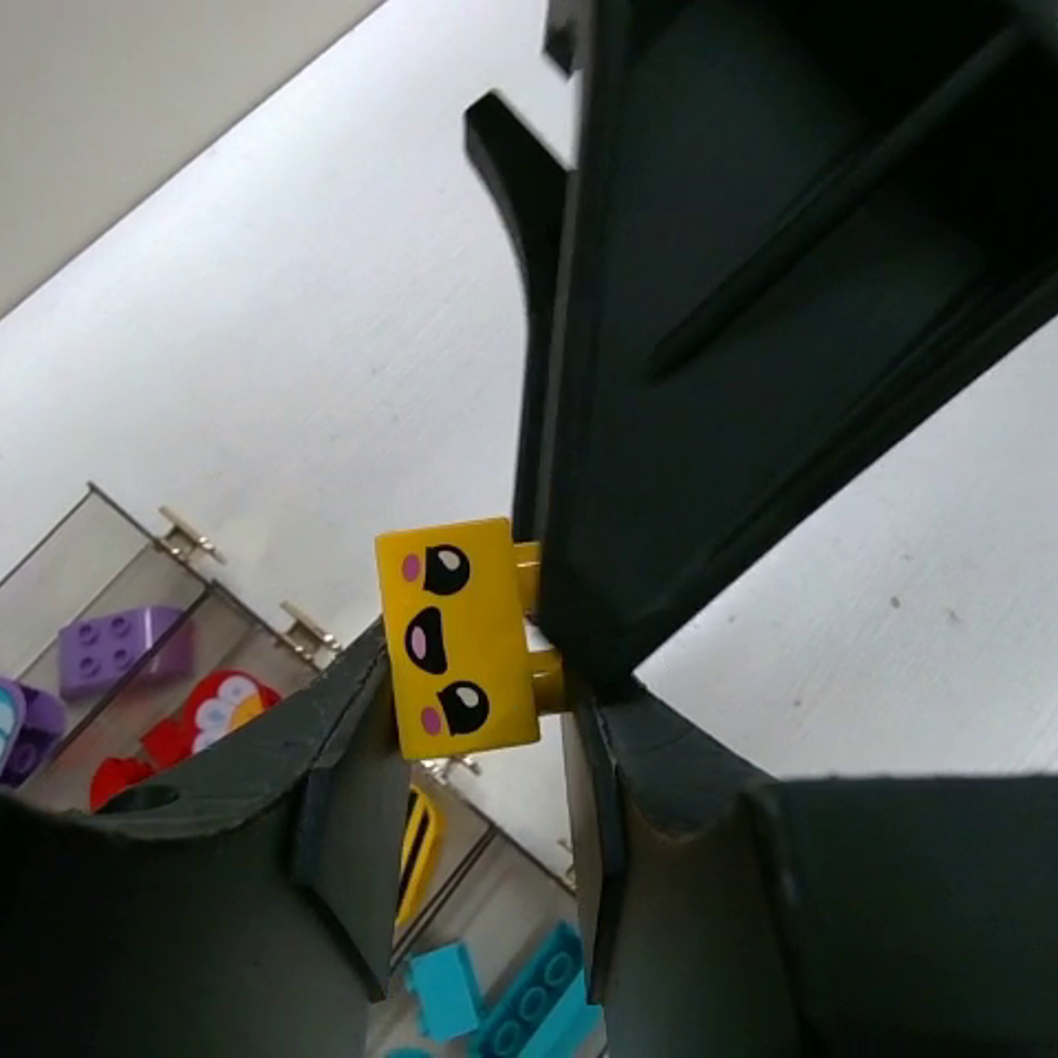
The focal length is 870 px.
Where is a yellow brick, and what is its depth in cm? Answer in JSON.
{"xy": [459, 640], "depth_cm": 11.8}
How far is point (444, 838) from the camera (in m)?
0.382
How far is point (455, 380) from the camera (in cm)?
47.2
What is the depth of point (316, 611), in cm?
42.8
